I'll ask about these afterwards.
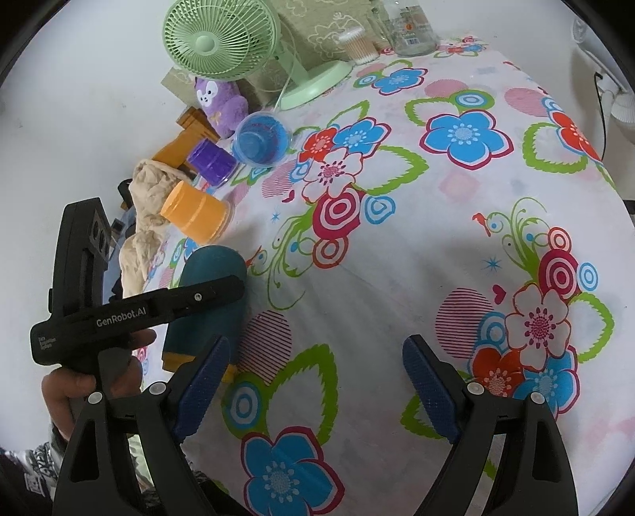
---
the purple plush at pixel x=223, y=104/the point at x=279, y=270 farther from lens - the purple plush at pixel x=223, y=104
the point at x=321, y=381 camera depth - 14.0 cm
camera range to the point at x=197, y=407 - 7.3 cm
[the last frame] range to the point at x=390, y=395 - 11.4 cm
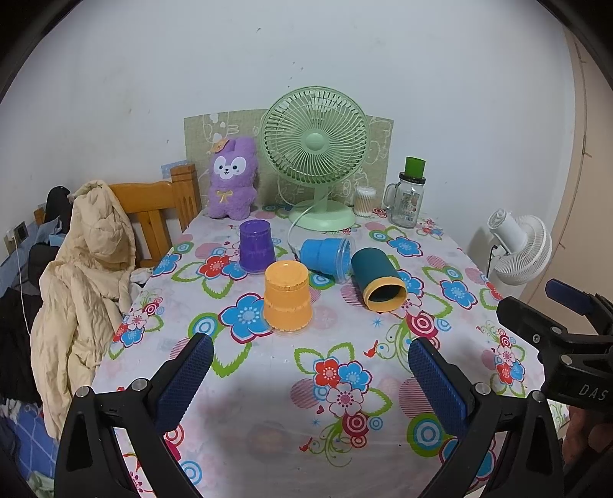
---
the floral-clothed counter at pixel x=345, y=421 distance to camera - 21.0 cm
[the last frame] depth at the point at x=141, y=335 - 27.8 cm
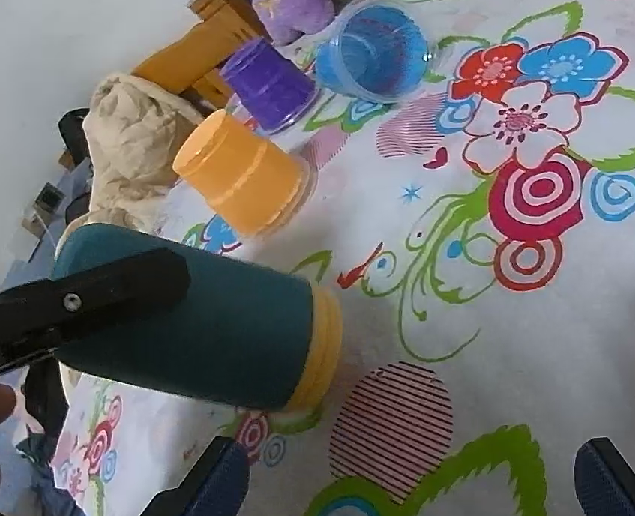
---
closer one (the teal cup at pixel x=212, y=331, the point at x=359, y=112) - the teal cup at pixel x=212, y=331
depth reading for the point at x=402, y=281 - 21.5 cm
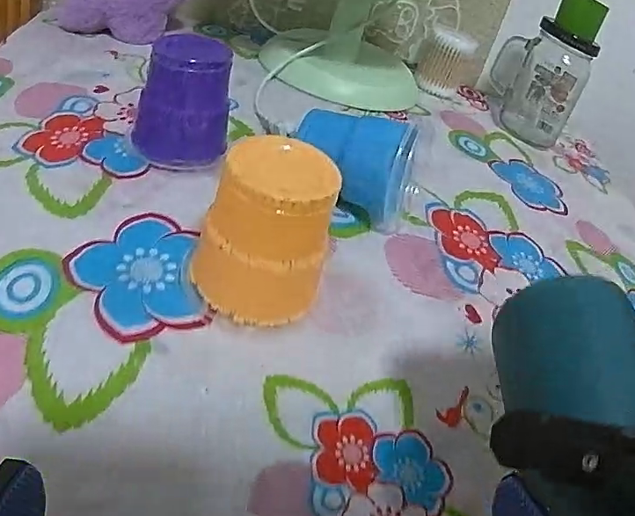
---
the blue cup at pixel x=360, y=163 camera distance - 33.7 cm
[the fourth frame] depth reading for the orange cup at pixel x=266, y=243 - 23.8 cm
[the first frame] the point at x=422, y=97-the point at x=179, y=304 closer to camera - the point at x=179, y=304
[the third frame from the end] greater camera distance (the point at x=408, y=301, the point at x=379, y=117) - the point at x=379, y=117
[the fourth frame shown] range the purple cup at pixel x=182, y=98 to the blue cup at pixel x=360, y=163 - 11.9 cm
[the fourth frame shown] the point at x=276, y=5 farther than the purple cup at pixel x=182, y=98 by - 28.0 cm
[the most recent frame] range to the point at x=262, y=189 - 22.6 cm
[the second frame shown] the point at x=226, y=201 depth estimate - 56.1 cm
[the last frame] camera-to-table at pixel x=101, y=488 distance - 18.7 cm
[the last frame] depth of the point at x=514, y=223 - 43.0 cm
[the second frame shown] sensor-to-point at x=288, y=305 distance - 28.2 cm
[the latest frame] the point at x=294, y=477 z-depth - 21.6 cm
